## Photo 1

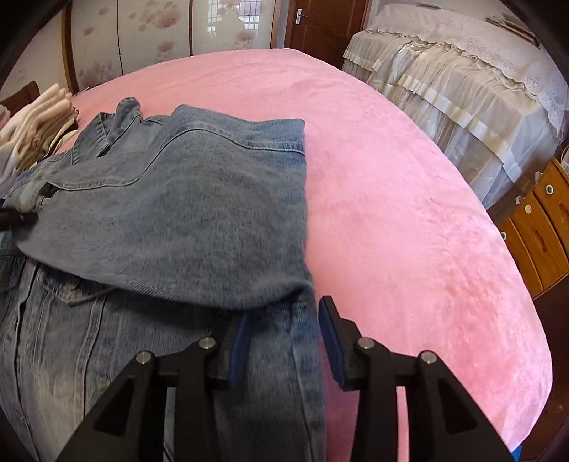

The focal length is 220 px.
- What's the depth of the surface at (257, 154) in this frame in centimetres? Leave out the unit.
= 19
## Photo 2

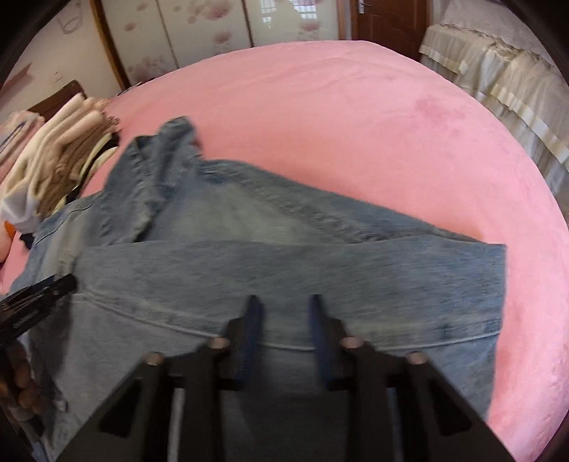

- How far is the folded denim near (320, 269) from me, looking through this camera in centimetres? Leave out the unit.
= 13
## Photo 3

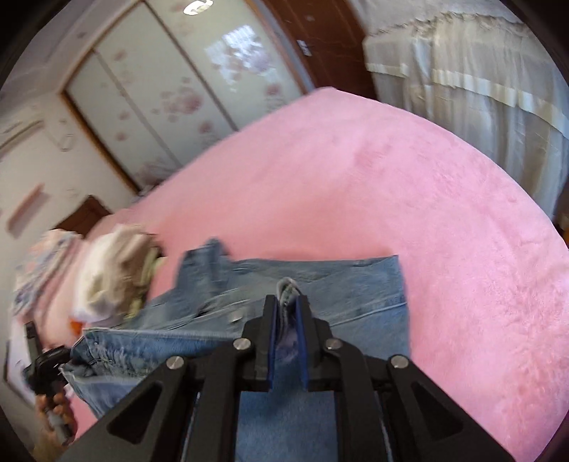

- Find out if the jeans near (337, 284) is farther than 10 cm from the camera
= yes
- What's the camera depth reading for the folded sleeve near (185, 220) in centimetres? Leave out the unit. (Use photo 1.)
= 12
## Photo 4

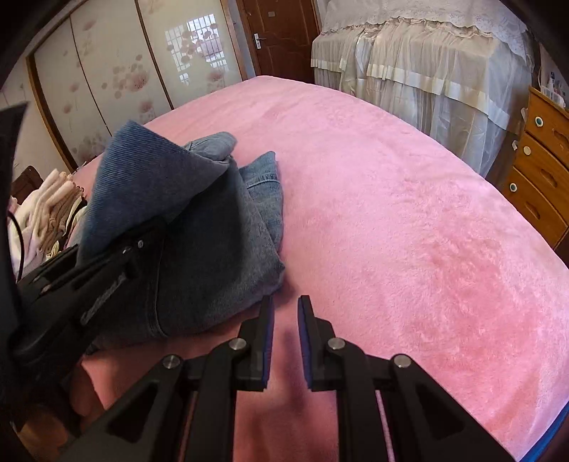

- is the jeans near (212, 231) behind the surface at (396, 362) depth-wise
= yes
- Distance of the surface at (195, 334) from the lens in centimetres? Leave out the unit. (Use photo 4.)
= 15
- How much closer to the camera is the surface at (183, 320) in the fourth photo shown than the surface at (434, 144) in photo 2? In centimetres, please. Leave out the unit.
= 5
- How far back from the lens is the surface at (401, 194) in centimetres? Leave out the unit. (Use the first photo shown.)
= 20
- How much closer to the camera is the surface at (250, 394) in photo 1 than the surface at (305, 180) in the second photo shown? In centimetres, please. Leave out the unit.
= 8
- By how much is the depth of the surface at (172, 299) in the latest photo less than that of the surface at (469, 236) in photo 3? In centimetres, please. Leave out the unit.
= 7
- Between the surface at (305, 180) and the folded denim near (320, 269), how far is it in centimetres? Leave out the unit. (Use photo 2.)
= 8
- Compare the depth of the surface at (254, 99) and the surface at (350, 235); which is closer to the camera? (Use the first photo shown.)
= surface at (350, 235)
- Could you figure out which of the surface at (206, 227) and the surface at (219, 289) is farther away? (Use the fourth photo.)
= surface at (206, 227)
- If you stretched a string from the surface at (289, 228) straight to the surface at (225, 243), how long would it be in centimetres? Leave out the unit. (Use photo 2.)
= 4
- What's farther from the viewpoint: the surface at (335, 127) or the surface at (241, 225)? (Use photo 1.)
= surface at (335, 127)
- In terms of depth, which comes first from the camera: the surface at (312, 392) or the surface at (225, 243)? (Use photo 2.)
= surface at (312, 392)
